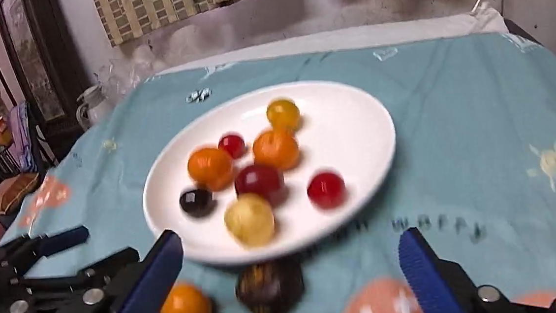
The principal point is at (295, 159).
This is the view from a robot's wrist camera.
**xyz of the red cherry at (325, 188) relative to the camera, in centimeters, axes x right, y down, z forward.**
[2.5, 2.8, 22.9]

